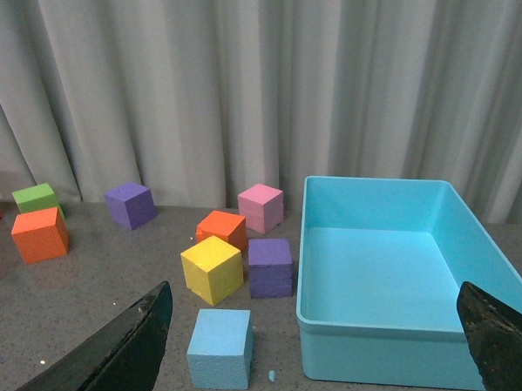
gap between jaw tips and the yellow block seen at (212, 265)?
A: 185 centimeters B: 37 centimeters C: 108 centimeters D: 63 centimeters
B
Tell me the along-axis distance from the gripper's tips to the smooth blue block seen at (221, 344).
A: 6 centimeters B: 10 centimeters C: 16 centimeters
C
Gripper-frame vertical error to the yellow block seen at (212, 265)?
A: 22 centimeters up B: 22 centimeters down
B
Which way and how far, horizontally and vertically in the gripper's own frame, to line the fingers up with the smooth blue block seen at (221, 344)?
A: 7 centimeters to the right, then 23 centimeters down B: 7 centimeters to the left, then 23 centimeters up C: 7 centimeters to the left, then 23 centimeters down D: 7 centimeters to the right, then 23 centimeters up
C
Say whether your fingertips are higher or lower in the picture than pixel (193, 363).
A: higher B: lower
A
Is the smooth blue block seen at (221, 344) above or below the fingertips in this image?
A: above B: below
B
